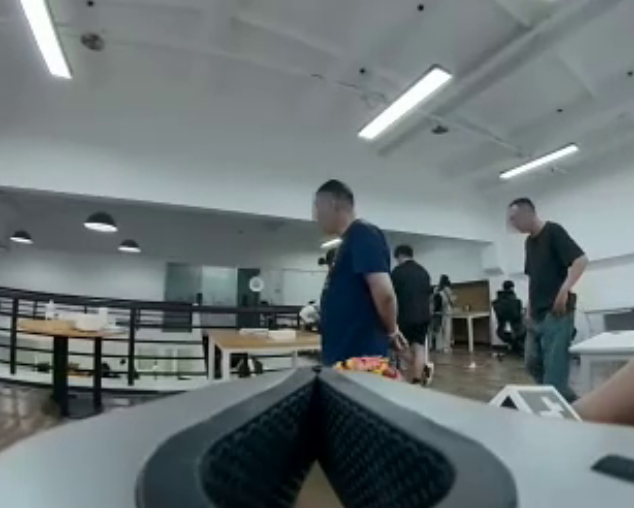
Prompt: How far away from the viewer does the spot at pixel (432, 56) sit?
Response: 2.83 m

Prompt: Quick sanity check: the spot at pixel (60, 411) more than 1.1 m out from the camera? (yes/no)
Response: yes

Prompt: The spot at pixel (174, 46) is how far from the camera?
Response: 2.05 m

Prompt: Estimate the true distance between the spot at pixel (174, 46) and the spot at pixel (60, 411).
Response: 3.15 m

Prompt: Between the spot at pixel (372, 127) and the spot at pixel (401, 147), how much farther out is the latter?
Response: 1.46 m

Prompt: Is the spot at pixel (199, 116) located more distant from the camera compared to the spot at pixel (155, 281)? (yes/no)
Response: no

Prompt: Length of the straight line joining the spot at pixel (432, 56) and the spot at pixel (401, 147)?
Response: 1.57 m

